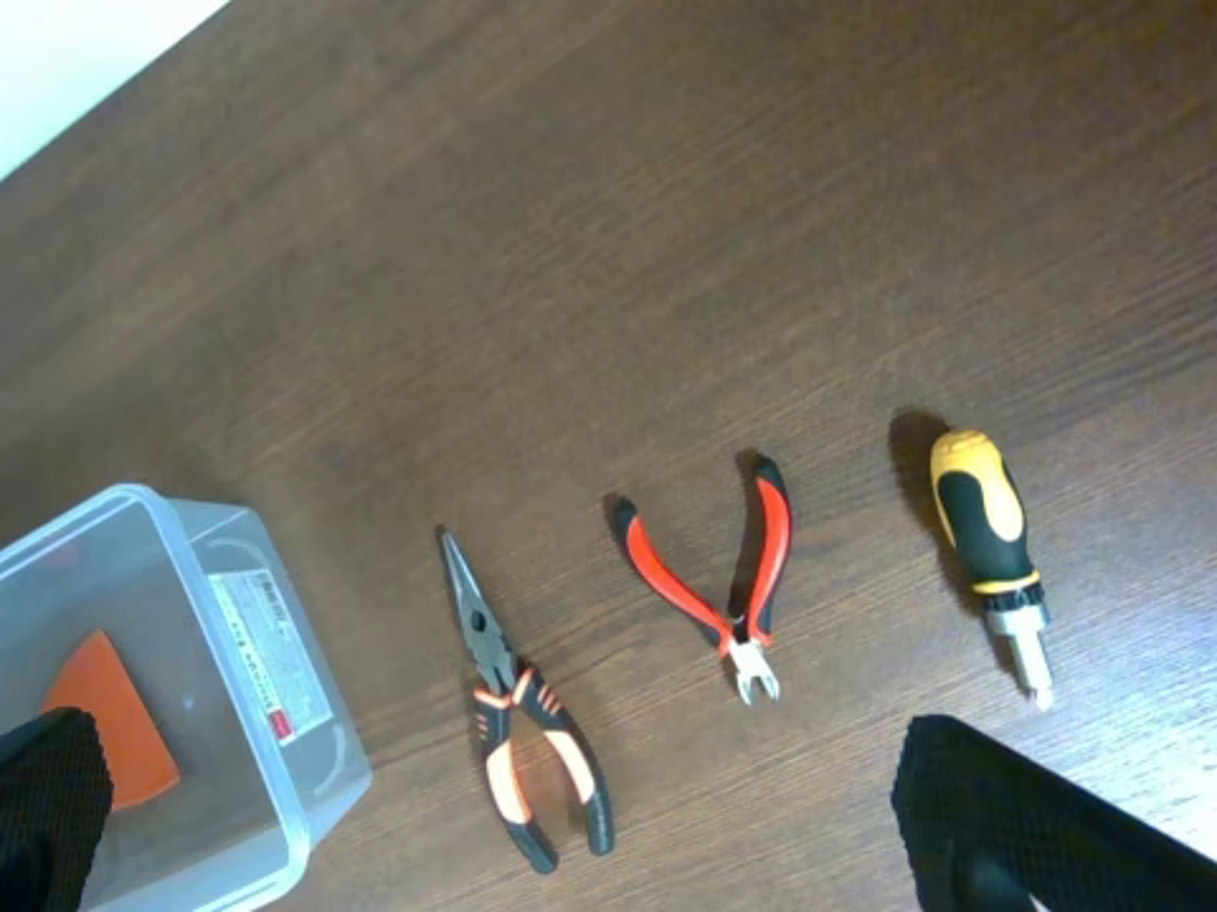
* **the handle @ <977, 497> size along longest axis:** 69 millimeters
